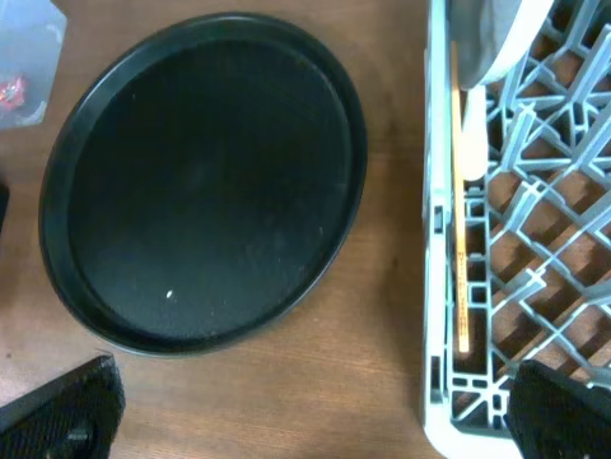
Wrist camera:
The spot at pixel column 377, row 51 sits 41.6 centimeters from the camera.
From where the picture was taken, the spot at pixel column 360, row 166 is about 36.6 centimeters away.
From the viewpoint of this photo, the spot at pixel column 388, row 49 is 41.2 centimeters away.
